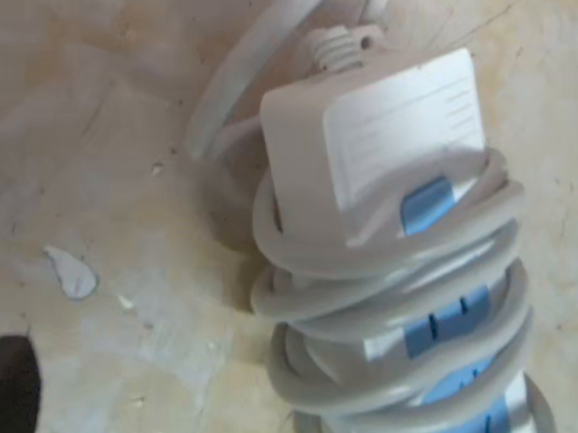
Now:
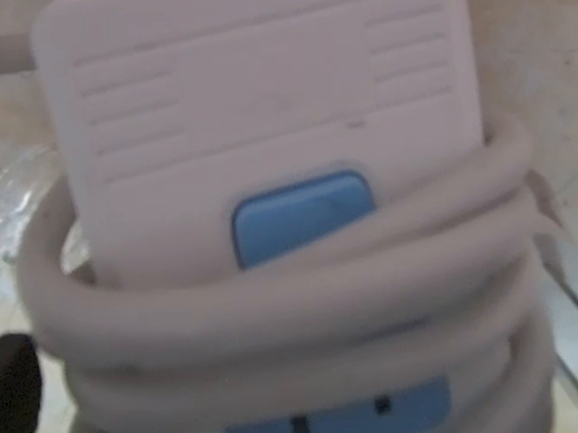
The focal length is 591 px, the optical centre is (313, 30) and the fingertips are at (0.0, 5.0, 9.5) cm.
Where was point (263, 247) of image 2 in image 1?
[414, 221]
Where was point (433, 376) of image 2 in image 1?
[482, 289]
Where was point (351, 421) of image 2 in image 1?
[452, 318]
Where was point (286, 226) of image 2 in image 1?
[422, 209]
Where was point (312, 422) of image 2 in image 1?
[437, 321]
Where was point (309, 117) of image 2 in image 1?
[429, 150]
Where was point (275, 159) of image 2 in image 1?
[420, 174]
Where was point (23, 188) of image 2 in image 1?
[155, 265]
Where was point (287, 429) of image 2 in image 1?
[428, 326]
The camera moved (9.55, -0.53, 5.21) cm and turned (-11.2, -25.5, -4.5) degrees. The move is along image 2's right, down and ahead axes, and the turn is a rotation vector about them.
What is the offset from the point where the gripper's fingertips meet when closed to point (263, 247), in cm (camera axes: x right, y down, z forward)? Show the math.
Same point in image 1: (414, 221)
Lens distortion: small
Without the rotation = (414, 221) rotated by (11.2, 25.5, 4.5) degrees = (702, 142)
Disparity in x = 702 - 263 = 439 px
Pixels from centre = 702 - 313 = 389 px
Depth = (focal length × move right - pixels from centre × move ahead) / disparity = (591 × 9.55 - 389 × 5.21) / 439 = (5644.05 - 2026.69) / 439 = 3617.36 / 439 = 8.2 cm
Right of the camera ≈ -0.7 cm
Down from the camera ≈ 2.8 cm
From the fingertips = (right, down, depth) - fingertips = (-0.7, 2.8, 8.2) - (0.0, 5.0, 9.5) = (-0.7, -2.2, -1.3) cm
Between the fingers? no
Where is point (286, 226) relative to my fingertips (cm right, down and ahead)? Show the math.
Same point in image 1: (422, 209)
Lens distortion: small
Without the rotation = (422, 209) rotated by (11.2, 25.5, 4.5) degrees = (715, 130)
Disparity in x = 715 - 286 = 429 px
Pixels from centre = 715 - 313 = 402 px
Depth = (focal length × move right - pixels from centre × move ahead) / disparity = (591 × 9.55 - 402 × 5.21) / 429 = (5644.05 - 2094.42) / 429 = 3549.63 / 429 = 8.3 cm
Right of the camera = (x - centre x) × depth / focal length = (286 - 313) × 8.3 / 591 = -0.4 cm
Down from the camera = (y - centre y) × depth / focal length = (226 - 30) × 8.3 / 591 = 2.8 cm
From the fingertips = (right, down, depth) - fingertips = (-0.4, 2.8, 8.3) - (0.0, 5.0, 9.5) = (-0.4, -2.2, -1.2) cm
Between the fingers? no
